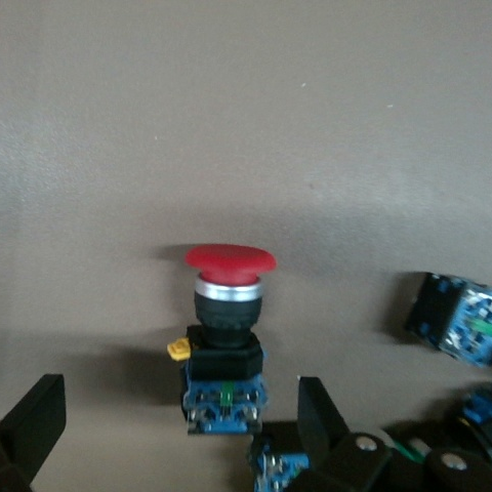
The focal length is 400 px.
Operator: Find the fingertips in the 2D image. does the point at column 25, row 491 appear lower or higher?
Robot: lower
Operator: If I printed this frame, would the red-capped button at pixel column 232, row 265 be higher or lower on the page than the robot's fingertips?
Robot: higher
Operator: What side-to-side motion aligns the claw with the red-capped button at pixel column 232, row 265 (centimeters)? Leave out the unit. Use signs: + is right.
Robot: +2.0
